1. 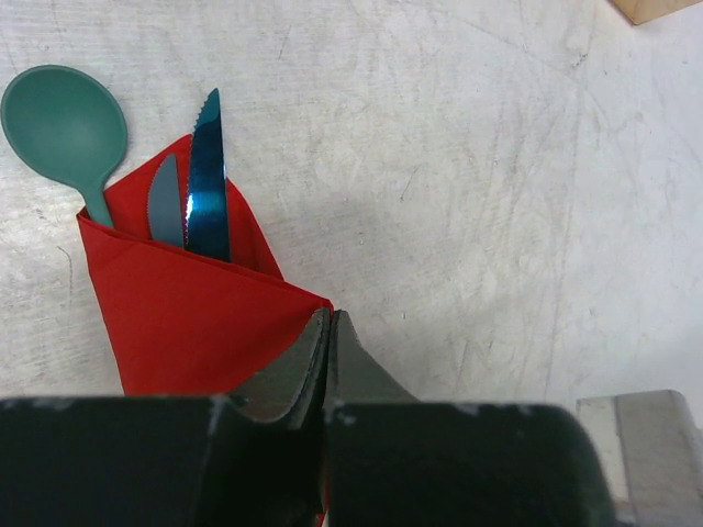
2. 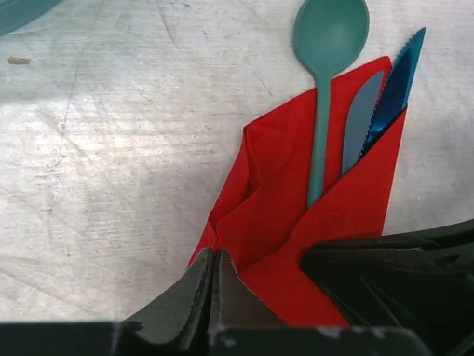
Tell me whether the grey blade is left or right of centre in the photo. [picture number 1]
left
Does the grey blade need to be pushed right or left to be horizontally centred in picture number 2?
left
